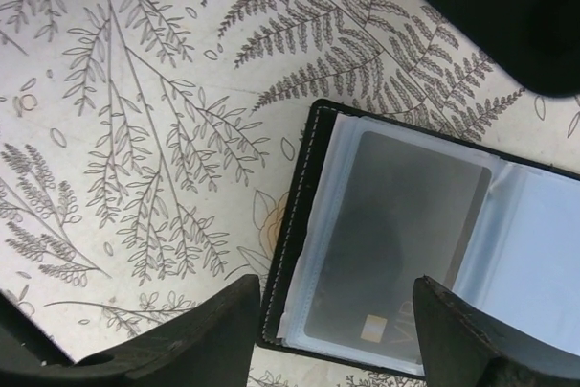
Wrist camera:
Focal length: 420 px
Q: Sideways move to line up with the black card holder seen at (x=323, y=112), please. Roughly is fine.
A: left: 5 mm
